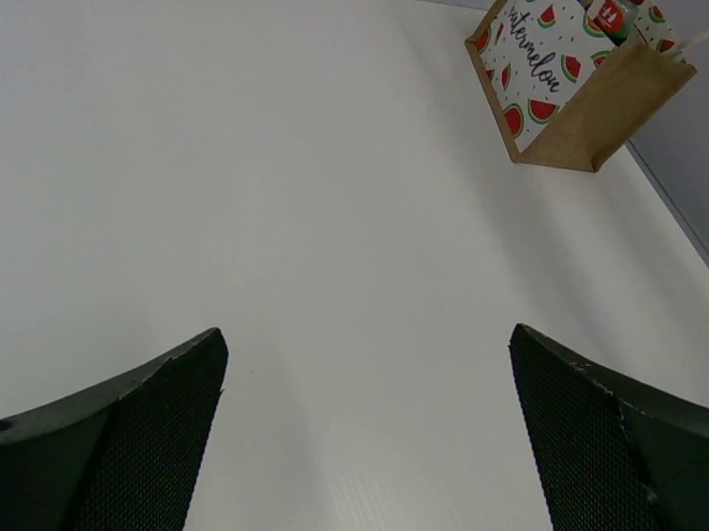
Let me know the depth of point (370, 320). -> It's 391 millimeters away.
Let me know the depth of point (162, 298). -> It's 342 millimeters away.
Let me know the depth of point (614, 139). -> It's 569 millimeters away.
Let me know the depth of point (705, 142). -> It's 683 millimeters away.
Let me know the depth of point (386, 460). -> It's 339 millimeters away.
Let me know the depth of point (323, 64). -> It's 533 millimeters away.
